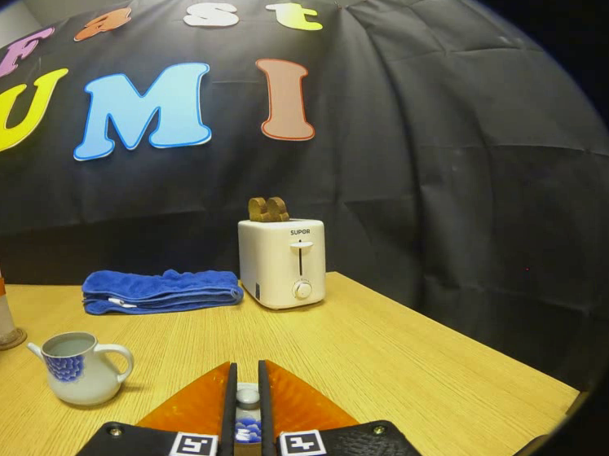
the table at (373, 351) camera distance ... 0.28m
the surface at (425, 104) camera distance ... 0.62m
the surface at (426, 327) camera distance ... 0.34m
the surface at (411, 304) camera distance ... 0.65m
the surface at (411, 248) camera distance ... 0.67m
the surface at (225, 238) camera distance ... 0.62m
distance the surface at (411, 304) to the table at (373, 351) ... 0.43m
